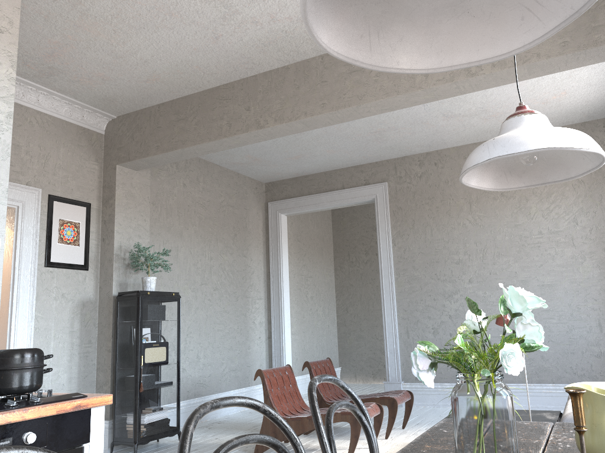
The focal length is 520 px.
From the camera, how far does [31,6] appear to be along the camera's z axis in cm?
358

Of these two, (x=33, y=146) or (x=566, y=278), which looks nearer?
(x=33, y=146)

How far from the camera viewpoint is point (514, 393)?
6110 millimetres

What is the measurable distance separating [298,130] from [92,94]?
79.4 inches

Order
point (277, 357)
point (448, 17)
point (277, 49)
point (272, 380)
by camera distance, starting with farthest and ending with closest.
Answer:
point (277, 357) > point (272, 380) > point (277, 49) > point (448, 17)

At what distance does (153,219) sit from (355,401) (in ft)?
15.7

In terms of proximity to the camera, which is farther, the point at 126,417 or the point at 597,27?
the point at 126,417

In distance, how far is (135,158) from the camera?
5.23 meters

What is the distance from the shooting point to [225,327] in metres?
6.90

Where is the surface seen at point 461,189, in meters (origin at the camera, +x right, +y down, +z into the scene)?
(1.76, -0.48, 6.77)

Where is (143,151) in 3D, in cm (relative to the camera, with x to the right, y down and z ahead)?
(-180, -74, 519)

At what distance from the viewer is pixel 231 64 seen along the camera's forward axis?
449 centimetres

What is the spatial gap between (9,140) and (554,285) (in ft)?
18.5

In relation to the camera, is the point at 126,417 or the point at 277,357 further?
the point at 277,357

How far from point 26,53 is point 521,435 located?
4438 mm

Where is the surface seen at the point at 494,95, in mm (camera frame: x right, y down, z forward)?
(1737, -1345, 5356)

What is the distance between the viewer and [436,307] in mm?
6693

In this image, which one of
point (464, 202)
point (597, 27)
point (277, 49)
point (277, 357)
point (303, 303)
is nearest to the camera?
point (597, 27)

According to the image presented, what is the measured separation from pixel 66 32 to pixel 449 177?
4704mm

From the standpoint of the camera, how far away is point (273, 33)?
4.04 meters

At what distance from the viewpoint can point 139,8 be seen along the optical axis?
3655mm

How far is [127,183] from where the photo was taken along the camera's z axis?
5.44 meters

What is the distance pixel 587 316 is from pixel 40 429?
5747 mm
